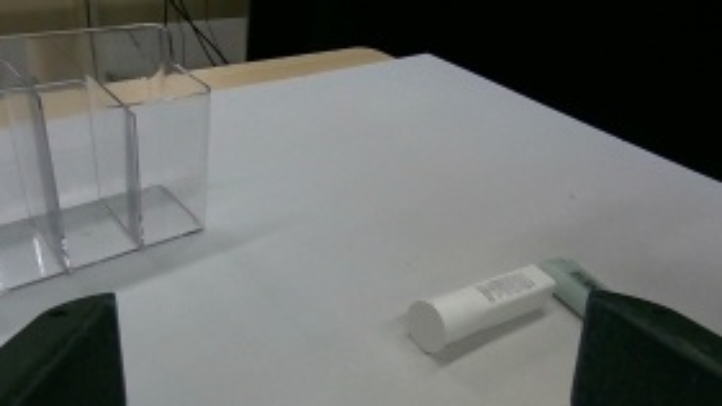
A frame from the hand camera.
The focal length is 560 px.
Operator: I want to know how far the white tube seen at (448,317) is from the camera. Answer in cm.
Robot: 26.6 centimeters
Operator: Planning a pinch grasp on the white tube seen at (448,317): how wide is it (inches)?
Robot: 0.9 inches
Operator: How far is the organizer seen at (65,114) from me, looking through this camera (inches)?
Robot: 9.5 inches
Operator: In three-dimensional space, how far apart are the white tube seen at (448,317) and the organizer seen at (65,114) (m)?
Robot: 0.196 meters
